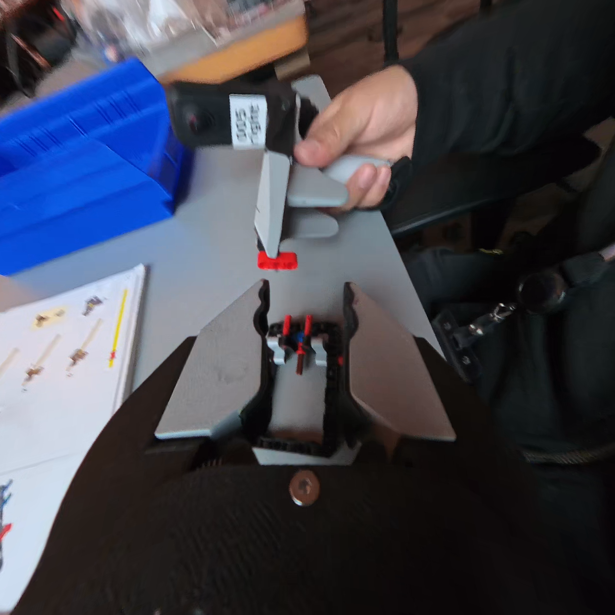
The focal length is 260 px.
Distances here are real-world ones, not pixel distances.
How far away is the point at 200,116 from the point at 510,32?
244 millimetres

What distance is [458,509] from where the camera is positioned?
1.85 inches

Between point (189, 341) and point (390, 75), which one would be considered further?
point (390, 75)

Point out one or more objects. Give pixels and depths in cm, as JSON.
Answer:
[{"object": "black sleeve", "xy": [505, 86], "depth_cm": 20.3}]

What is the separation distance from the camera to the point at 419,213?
0.280 meters

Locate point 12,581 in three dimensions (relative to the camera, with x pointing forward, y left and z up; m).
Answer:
(0.168, 0.192, -0.178)

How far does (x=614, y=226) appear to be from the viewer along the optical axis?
14.6cm

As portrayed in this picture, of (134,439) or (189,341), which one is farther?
(189,341)

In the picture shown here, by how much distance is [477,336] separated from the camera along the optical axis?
206 millimetres

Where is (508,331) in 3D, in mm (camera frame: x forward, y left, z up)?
(190, -148, -18)

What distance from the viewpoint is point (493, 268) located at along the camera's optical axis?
29.8 cm

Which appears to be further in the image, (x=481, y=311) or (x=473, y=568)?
(x=481, y=311)

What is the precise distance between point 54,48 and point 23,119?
0.511 metres

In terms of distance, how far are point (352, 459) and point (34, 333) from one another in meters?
0.351

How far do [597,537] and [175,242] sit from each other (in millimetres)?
395

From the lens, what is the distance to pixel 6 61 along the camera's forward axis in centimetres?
60.8

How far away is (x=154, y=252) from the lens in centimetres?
30.1

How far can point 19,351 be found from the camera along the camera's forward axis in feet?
0.892
